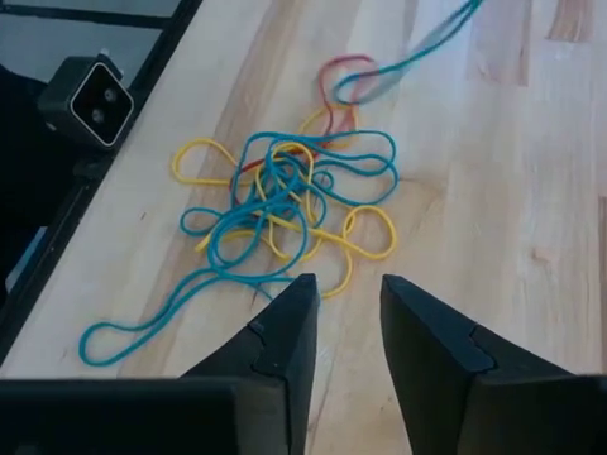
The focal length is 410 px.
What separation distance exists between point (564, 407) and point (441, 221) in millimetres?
211

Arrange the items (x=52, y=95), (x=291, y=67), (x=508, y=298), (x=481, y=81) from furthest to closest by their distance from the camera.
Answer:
1. (x=291, y=67)
2. (x=481, y=81)
3. (x=52, y=95)
4. (x=508, y=298)

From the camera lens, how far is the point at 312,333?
0.089 meters

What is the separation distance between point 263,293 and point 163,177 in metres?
0.111

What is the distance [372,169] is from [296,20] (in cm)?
15.8

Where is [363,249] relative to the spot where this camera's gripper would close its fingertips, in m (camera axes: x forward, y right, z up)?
(0.134, 0.022, 0.005)

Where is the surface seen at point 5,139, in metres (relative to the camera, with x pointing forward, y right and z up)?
(0.579, -0.412, 0.122)

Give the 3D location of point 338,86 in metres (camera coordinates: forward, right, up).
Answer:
(0.300, 0.026, 0.103)

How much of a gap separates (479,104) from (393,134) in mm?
64

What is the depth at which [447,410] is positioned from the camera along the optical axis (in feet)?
0.223

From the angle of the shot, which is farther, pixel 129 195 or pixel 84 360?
pixel 129 195

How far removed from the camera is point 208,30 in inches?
13.51

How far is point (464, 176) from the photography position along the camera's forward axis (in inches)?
10.05

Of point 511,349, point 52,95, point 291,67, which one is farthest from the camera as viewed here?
point 291,67

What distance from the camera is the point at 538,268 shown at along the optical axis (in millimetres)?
224

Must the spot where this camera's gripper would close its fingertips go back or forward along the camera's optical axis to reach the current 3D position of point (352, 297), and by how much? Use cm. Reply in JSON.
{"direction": "forward", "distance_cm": 12.2}

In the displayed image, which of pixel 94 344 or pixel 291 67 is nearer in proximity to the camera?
pixel 94 344

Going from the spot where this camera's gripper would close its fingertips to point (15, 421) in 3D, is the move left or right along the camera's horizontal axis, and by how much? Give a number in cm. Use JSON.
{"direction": "left", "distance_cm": 3.8}

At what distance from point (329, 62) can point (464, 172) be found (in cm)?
13.4

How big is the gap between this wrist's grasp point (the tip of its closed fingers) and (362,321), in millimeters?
122

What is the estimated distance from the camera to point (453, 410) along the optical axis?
0.066 meters

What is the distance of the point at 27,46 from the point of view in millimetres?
1697

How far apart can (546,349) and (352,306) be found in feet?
0.334

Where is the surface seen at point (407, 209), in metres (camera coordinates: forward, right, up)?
(0.250, 0.064, 0.011)

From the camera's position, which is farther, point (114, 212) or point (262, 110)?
point (262, 110)

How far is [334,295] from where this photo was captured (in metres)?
0.233

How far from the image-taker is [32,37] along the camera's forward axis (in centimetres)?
171.7
